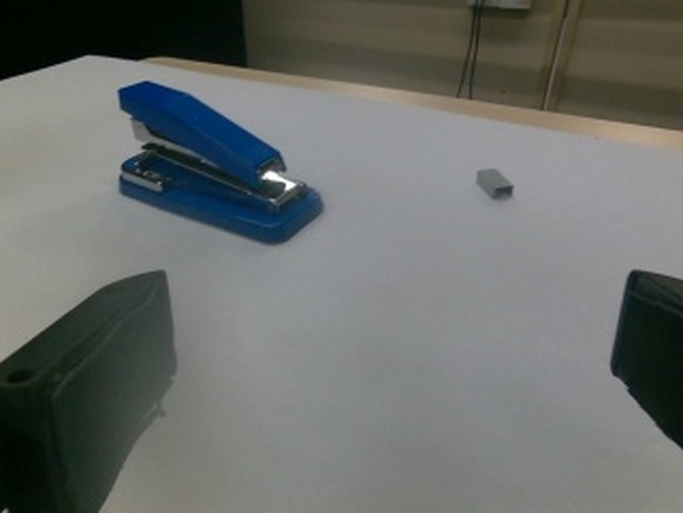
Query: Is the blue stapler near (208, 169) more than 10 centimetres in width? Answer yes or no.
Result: no
